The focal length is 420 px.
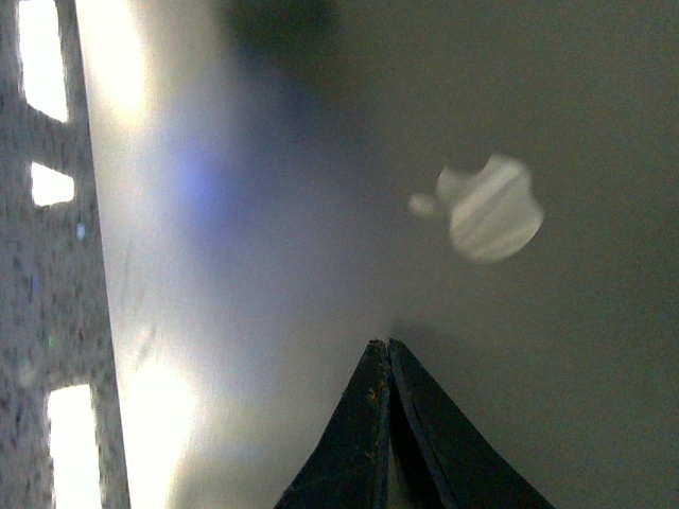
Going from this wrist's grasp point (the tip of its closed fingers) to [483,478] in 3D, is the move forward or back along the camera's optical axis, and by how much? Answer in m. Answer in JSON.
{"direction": "back", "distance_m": 0.040}

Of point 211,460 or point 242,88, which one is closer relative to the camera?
point 211,460

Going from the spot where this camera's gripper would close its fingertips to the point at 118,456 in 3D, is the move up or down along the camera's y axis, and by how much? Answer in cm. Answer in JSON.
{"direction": "down", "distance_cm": 2.7}

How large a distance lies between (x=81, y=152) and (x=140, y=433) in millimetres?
84

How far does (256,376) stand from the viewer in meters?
0.104

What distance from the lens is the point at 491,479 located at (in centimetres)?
6.0

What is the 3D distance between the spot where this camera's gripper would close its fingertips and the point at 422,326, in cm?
1.6

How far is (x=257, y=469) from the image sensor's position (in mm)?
99

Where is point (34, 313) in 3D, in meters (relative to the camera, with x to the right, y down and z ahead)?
(-0.087, 0.015, 0.119)

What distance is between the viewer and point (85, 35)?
0.437ft

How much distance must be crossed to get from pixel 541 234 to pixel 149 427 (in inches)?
4.48

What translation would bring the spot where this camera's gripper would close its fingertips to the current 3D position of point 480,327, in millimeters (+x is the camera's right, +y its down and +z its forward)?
(28, -5, 7)

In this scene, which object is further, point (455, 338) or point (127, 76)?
point (127, 76)

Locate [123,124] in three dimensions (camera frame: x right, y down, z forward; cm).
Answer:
(-6.5, -4.1, 12.6)

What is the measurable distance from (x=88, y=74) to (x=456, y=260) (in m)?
0.125

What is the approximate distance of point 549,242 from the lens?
0.375 feet

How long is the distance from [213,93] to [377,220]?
6.3cm

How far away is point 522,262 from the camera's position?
11.2 cm

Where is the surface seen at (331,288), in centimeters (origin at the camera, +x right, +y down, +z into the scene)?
(-0.2, 0.8, 10.9)

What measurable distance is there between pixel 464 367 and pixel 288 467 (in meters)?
0.049

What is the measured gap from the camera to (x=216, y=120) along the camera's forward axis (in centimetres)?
12.4

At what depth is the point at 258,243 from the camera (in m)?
0.112

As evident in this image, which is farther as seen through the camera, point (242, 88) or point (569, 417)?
point (242, 88)

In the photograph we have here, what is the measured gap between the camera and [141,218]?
11.8cm

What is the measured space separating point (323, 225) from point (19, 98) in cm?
10.7
